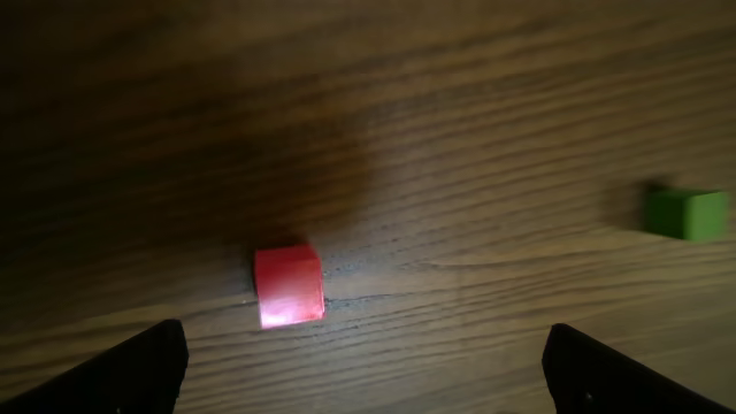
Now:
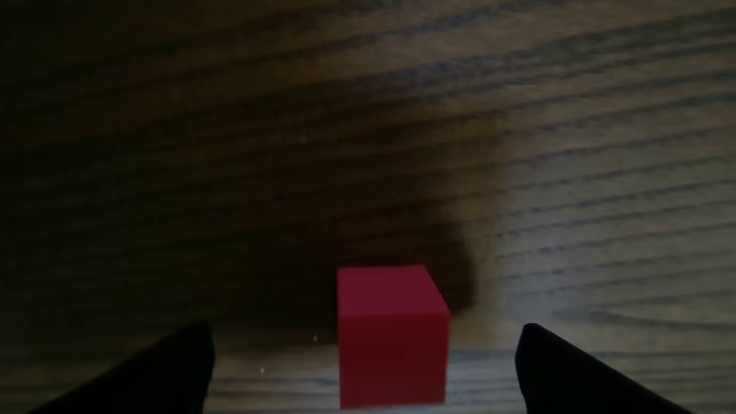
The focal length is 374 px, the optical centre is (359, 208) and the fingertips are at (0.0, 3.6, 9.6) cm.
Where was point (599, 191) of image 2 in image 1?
[410, 189]
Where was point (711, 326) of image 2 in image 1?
[490, 264]
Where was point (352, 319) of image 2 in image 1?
[264, 275]
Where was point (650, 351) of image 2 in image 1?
[460, 285]
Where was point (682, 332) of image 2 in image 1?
[477, 271]
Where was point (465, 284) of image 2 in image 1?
[338, 254]
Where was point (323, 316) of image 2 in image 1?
[248, 286]
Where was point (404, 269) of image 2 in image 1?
[295, 247]
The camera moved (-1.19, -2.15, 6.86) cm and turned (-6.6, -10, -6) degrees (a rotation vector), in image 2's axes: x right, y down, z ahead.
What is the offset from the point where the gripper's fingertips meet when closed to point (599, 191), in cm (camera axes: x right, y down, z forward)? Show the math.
Match in image 1: (410, 189)
Lens distortion: small
With the camera's turn undone = (410, 189) rotated by (6.6, 10, 6) degrees = (484, 153)
Disparity in x = 484 - 599 = -115 px
Pixels from centre = 484 - 359 = 125 px
Depth = (focal length × move right - pixels from centre × move ahead) / disparity = (374 × (-1.19) - 125 × 6.86) / (-115) = (-445.06 - 857.5) / (-115) = -1302.56 / (-115) = 11.3 cm
Right of the camera = (x - centre x) × depth / focal length = (599 - 359) × 11.3 / 374 = 7.3 cm
Down from the camera = (y - centre y) × depth / focal length = (191 - 208) × 11.3 / 374 = -0.5 cm
Offset = (right, down, depth) - fingertips = (7.3, -0.5, 11.3) - (0.0, 3.6, 9.6) = (7.3, -4.1, 1.7) cm
Would the fingertips close on that exact spot? no
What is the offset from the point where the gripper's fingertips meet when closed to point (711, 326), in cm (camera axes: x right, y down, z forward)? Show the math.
Match in image 1: (490, 264)
Lens distortion: small
With the camera's turn undone = (490, 264) rotated by (6.6, 10, 6) degrees = (561, 241)
Disparity in x = 561 - 711 = -150 px
Pixels from centre = 561 - 359 = 202 px
Depth = (focal length × move right - pixels from centre × move ahead) / disparity = (374 × (-1.19) - 202 × 6.86) / (-150) = (-445.06 - 1385.72) / (-150) = -1830.78 / (-150) = 12.2 cm
Right of the camera = (x - centre x) × depth / focal length = (711 - 359) × 12.2 / 374 = 11.5 cm
Down from the camera = (y - centre y) × depth / focal length = (326 - 208) × 12.2 / 374 = 3.8 cm
Offset = (right, down, depth) - fingertips = (11.5, 3.8, 12.2) - (0.0, 3.6, 9.6) = (11.5, 0.2, 2.6) cm
Would the fingertips close on that exact spot? no
